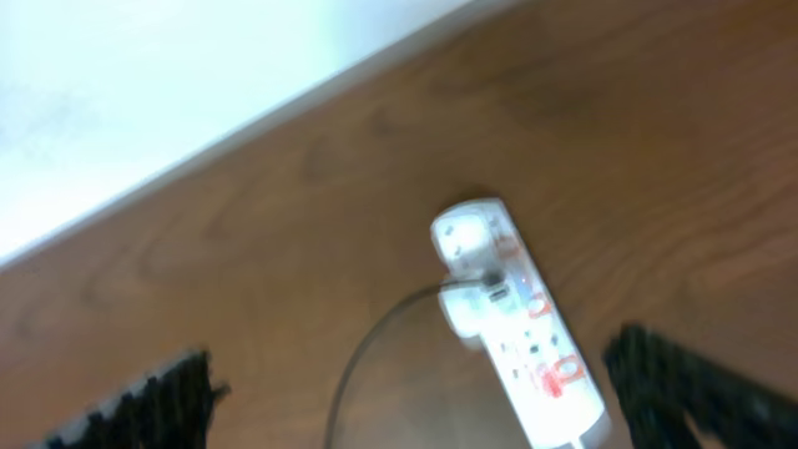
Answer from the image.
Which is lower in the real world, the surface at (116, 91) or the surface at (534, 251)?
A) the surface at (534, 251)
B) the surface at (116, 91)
A
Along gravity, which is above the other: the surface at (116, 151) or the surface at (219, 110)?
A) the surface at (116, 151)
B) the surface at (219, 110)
A
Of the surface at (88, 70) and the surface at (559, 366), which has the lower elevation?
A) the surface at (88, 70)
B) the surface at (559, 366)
B
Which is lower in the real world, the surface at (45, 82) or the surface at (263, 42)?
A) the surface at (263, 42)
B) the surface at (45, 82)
A
